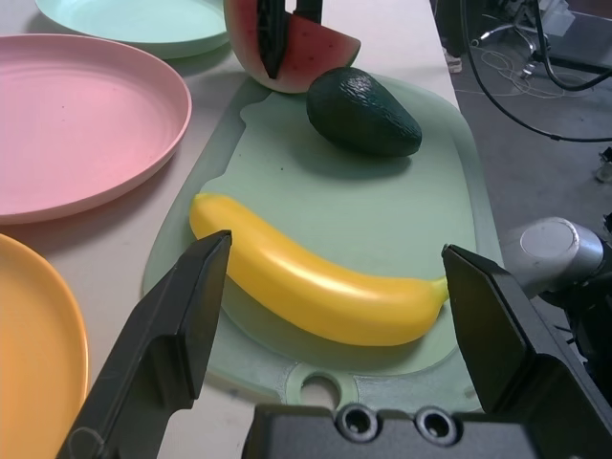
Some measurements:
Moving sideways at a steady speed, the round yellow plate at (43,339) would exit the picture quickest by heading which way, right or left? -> left
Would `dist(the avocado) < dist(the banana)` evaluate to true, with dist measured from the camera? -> no
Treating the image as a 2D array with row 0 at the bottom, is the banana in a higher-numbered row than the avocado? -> no
